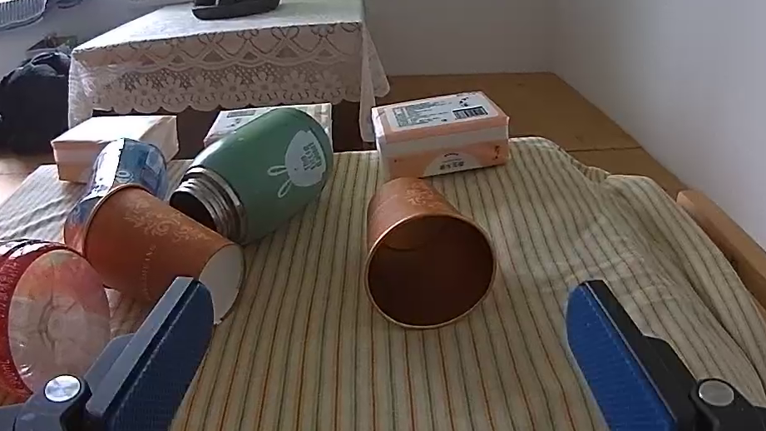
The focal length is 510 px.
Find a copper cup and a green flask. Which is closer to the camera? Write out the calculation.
Copper cup: pixel (137, 241), depth ≈ 26.5 cm
Green flask: pixel (249, 181), depth ≈ 32.9 cm
Compare the depths: 26.5 < 32.9
Closer: copper cup
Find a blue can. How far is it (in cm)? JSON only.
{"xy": [128, 162], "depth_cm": 34.8}
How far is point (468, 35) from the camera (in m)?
1.825
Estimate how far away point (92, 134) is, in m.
0.449
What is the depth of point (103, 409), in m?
0.062
